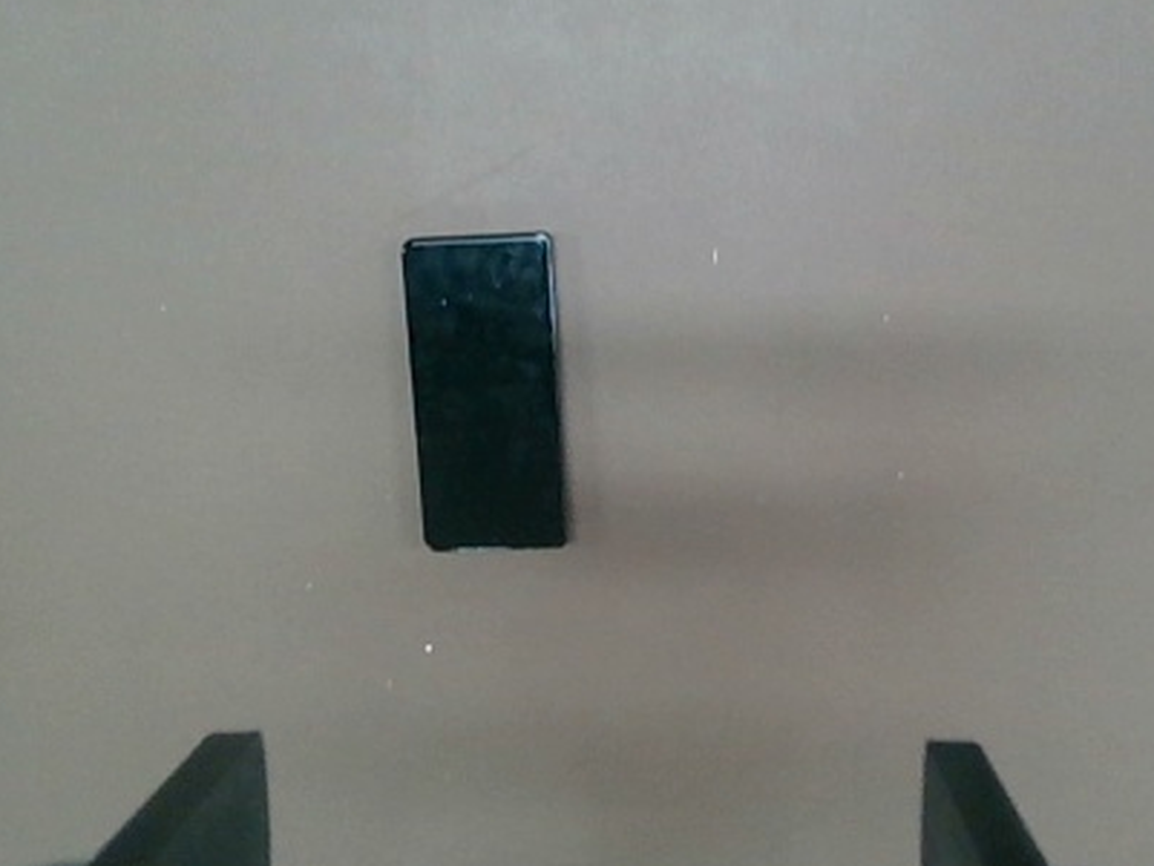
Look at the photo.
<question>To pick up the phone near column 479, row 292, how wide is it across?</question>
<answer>7 cm</answer>
